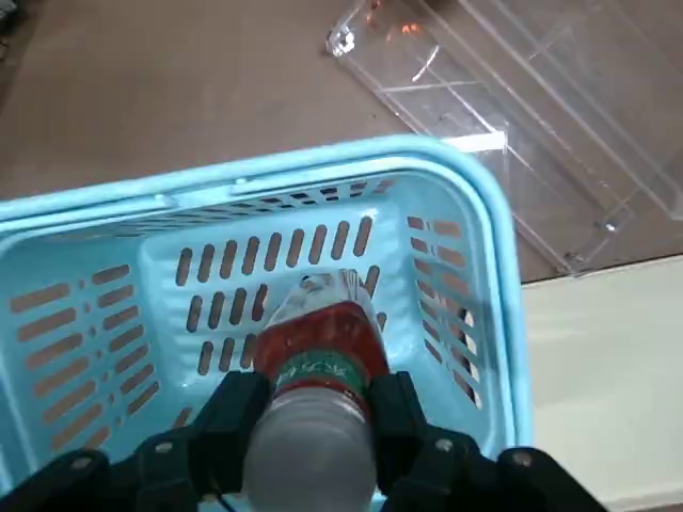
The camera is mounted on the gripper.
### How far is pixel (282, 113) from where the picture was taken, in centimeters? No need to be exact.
around 38 cm

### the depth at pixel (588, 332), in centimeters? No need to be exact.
around 41 cm

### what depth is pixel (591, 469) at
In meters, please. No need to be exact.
around 0.44 m

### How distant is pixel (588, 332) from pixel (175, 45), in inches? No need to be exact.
around 19 in

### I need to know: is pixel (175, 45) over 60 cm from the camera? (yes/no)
no

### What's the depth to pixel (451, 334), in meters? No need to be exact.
around 0.31 m

